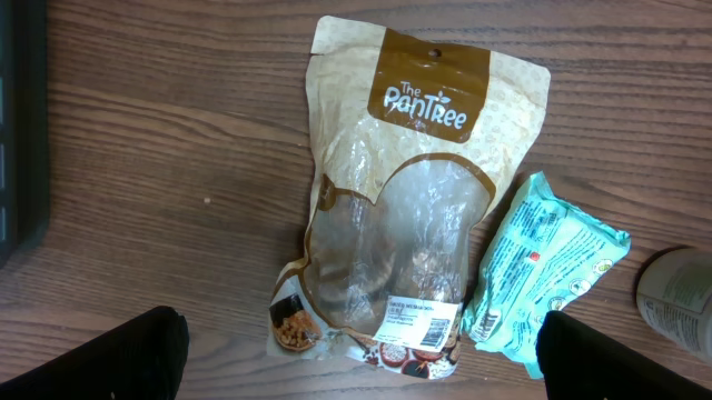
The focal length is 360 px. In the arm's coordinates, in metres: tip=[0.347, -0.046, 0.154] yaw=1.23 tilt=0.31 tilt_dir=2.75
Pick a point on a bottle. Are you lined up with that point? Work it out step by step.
Bottle: at (673, 296)
Spot straight below the gripper: (352, 227)
Error right in the image ≈ 0.210 m
Error up in the image ≈ -0.047 m
Image right, in the arm's axes = (cos(yaw), sin(yaw)) = (cos(1.23), sin(1.23)) = (0.334, 0.942)
Image up, in the arm's axes = (-sin(yaw), cos(yaw)) = (-0.942, 0.334)
Move = error right × image right + error up × image up = 0.210 × (0.334, 0.942) + (-0.047) × (-0.942, 0.334) = (0.114, 0.182) m
New position = tip + move = (0.347, -0.046) + (0.114, 0.182) = (0.461, 0.136) m
Distance to move = √(0.114² + 0.182²) = 0.215 m
Lined up (within 0.02 m)? 0.215 ≥ 0.02, so no
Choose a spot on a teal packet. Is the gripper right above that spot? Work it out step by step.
Teal packet: at (554, 249)
Spot straight below the gripper: (352, 227)
Error right in the image ≈ 0.127 m
Error up in the image ≈ -0.015 m
Image right, in the arm's axes = (cos(yaw), sin(yaw)) = (cos(1.23), sin(1.23)) = (0.334, 0.942)
Image up, in the arm's axes = (-sin(yaw), cos(yaw)) = (-0.942, 0.334)
Move = error right × image right + error up × image up = 0.127 × (0.334, 0.942) + (-0.015) × (-0.942, 0.334) = (0.057, 0.115) m
New position = tip + move = (0.347, -0.046) + (0.057, 0.115) = (0.404, 0.069) m
Distance to move = √(0.057² + 0.115²) = 0.128 m
Lined up (within 0.02 m)? 0.128 ≥ 0.02, so no
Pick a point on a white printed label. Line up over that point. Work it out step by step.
White printed label: at (416, 326)
Spot straight below the gripper: (352, 227)
Error right in the image ≈ 0.041 m
Error up in the image ≈ -0.065 m
Image right, in the arm's axes = (cos(yaw), sin(yaw)) = (cos(1.23), sin(1.23)) = (0.334, 0.942)
Image up, in the arm's axes = (-sin(yaw), cos(yaw)) = (-0.942, 0.334)
Move = error right × image right + error up × image up = 0.041 × (0.334, 0.942) + (-0.065) × (-0.942, 0.334) = (0.075, 0.017) m
New position = tip + move = (0.347, -0.046) + (0.075, 0.017) = (0.422, -0.029) m
Distance to move = √(0.075² + 0.017²) = 0.077 m
Lined up before moving (within 0.02 m)? 0.077 ≥ 0.02, so no
